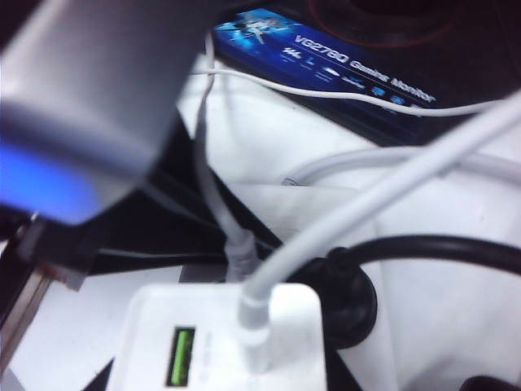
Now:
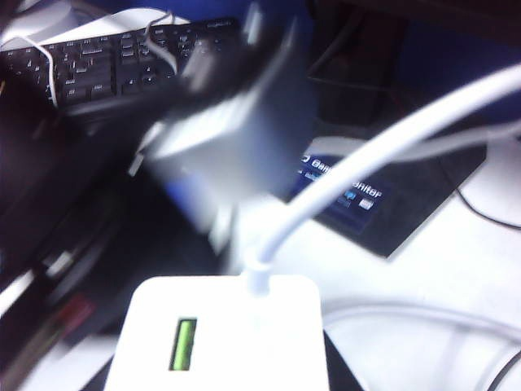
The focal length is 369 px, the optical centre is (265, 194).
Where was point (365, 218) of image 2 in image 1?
[415, 129]
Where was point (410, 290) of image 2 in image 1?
[468, 206]
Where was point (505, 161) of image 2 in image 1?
out of view
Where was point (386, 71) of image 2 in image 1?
out of view
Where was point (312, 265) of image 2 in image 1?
[351, 181]
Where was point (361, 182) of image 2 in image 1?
[411, 84]
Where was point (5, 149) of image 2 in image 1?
out of view
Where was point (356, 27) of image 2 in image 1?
out of view
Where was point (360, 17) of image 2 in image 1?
out of view
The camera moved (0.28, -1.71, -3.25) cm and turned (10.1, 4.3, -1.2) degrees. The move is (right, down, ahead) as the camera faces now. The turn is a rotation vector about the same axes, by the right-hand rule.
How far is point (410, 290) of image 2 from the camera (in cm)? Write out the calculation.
Match in image 1: (468, 206)
Lens distortion: small
Corrected for the turn = (468, 206) rotated by (-10.1, -4.3, 1.2) degrees = (436, 274)
Shift in x = 436 - 410 = 26 px
Pixels from centre = 436 - 265 = 171 px
Depth = (focal length × move right - pixels from centre × move ahead) / shift = (369 × 0.28 - 171 × (-3.25)) / 26 = (103.32 - (-555.75)) / 26 = 659.07 / 26 = 25.3 cm
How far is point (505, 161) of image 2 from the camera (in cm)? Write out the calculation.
Match in image 1: out of view, so can't triangulate
Estimated depth ≈ 34.0 cm
